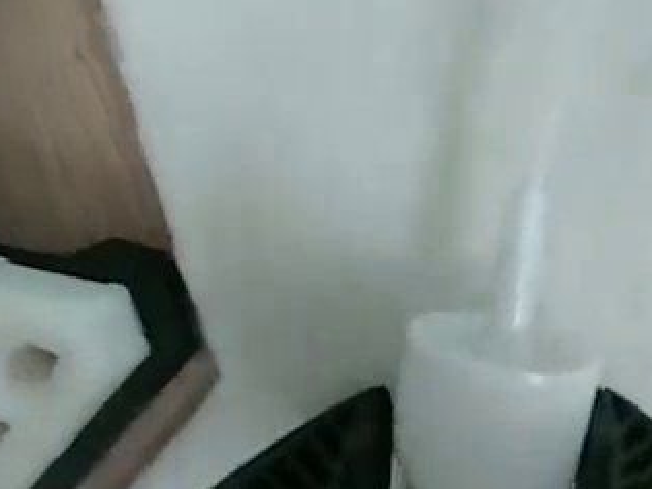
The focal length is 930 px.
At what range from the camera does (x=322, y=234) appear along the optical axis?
0.415 ft

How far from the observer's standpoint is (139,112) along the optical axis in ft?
0.419

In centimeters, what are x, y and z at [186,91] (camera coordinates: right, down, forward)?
(-1.8, -1.9, 12.6)

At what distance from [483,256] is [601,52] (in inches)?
1.18

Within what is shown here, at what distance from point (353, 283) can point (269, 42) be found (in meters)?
0.033

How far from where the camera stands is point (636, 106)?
11.6cm

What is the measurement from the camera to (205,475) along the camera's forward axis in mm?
134

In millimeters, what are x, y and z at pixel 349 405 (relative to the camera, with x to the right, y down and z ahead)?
(3, 22, 125)

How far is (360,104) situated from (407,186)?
12 mm

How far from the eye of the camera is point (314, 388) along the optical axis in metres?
0.130

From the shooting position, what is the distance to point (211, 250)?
12.9cm

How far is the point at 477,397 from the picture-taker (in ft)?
0.367

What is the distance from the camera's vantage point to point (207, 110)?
126 mm

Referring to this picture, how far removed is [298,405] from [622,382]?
0.045 meters

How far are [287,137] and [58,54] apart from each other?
3.0 cm

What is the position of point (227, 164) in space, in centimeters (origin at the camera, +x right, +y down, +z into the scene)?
(-1.3, -1.0, 12.7)

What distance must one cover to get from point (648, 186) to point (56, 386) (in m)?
0.075

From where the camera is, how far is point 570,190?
119mm
